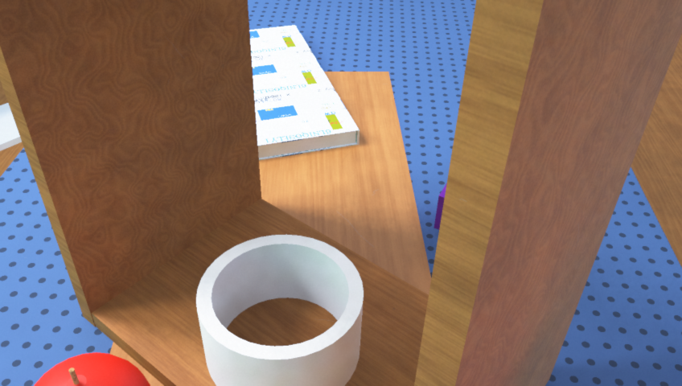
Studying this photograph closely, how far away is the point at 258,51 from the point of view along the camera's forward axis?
67.9 cm

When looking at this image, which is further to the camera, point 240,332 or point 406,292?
point 406,292

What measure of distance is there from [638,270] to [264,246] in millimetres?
273

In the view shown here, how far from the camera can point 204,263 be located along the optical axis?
0.434 meters

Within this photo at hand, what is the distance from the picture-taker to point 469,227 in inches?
6.01

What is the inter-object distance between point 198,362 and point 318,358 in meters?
0.087

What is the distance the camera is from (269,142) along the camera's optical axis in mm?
545

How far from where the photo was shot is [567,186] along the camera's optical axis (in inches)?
7.68

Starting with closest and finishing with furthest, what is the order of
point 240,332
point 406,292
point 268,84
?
point 240,332, point 406,292, point 268,84

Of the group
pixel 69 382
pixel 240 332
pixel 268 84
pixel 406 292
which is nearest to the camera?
pixel 69 382

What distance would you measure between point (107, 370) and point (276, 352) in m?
0.084

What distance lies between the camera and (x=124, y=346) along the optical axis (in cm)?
38.6

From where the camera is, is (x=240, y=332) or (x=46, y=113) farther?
(x=240, y=332)

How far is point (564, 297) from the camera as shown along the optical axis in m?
0.290

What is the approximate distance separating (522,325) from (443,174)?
0.316 m

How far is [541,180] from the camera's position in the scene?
0.167m

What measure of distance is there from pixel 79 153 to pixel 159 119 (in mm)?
53

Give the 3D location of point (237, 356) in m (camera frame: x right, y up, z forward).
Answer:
(-0.052, -0.083, 0.321)

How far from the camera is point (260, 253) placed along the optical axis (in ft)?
1.254

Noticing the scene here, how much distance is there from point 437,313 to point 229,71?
0.896ft

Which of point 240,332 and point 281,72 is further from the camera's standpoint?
point 281,72

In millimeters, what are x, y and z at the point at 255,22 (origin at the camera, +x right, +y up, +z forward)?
(-105, 210, 778)

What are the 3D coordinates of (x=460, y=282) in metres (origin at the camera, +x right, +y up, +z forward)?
(0.031, -0.023, 0.164)
